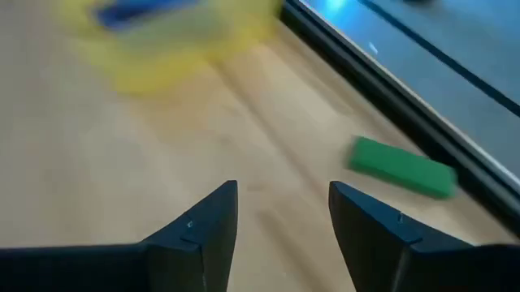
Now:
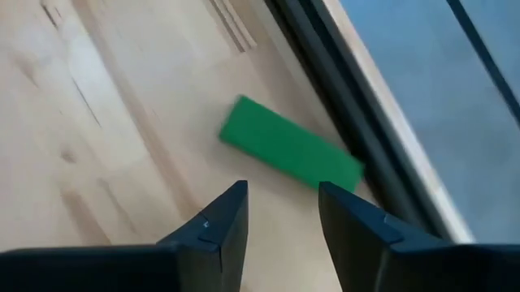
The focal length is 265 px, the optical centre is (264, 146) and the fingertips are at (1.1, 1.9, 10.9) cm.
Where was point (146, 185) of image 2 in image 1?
[308, 202]
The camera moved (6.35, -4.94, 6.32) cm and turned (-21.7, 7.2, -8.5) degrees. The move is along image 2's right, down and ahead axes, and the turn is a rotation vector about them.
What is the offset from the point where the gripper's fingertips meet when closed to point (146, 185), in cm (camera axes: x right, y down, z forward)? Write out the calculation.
Match in image 1: (308, 202)
Lens distortion: small
Corrected for the turn = (308, 202) rotated by (21.7, -7.2, 8.5) degrees = (273, 104)
Parallax in x = 273 - 146 = 127 px
Pixels from centre = 273 - 264 = 9 px
Depth = (focal length × move right - pixels from centre × move ahead) / parallax = (265 × 6.35 - 9 × 6.32) / 127 = (1682.75 - 56.88) / 127 = 1625.87 / 127 = 12.8 cm
Right of the camera = (x - centre x) × depth / focal length = (146 - 264) × 12.8 / 265 = -5.7 cm
Down from the camera = (y - centre y) × depth / focal length = (185 - 146) × 12.8 / 265 = 1.9 cm
Offset = (right, down, depth) - fingertips = (-5.7, 1.9, 12.8) - (1.1, 1.9, 10.9) = (-6.8, 0.0, 1.9) cm
Between the fingers? no
